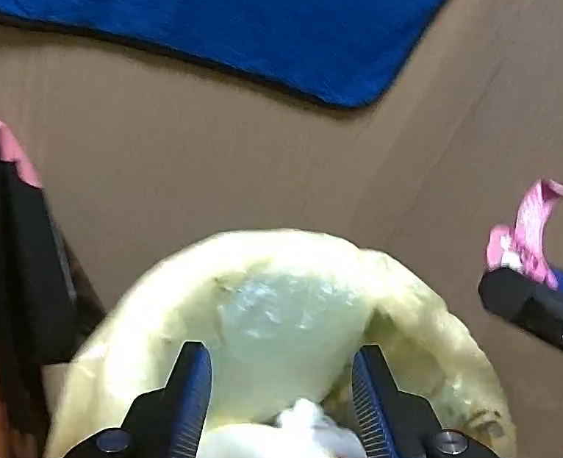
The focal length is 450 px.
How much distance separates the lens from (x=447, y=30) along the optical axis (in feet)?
1.237

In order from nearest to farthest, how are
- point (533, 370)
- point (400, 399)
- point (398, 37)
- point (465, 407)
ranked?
1. point (400, 399)
2. point (465, 407)
3. point (533, 370)
4. point (398, 37)

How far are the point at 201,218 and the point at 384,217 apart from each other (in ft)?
0.644

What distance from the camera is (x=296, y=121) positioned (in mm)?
396

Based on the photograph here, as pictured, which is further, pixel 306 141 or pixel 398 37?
pixel 306 141

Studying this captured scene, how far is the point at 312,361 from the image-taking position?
0.297 m

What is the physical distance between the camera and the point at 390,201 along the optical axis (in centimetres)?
47.7

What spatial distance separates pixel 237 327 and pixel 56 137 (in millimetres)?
201

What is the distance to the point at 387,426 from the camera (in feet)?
0.271

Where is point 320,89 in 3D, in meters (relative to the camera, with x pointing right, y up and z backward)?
(0.033, 0.119, -0.374)

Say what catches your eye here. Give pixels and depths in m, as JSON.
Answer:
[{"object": "trash bag", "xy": [455, 329], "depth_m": 0.270}]

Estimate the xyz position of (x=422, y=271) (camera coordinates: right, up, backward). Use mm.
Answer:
(141, -42, -436)

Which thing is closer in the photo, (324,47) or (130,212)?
(324,47)

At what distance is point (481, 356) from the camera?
26.0 cm

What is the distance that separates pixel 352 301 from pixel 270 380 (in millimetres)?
76

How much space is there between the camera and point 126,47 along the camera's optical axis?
0.950ft

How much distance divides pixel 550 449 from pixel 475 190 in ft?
0.781

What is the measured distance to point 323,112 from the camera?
40.1 cm
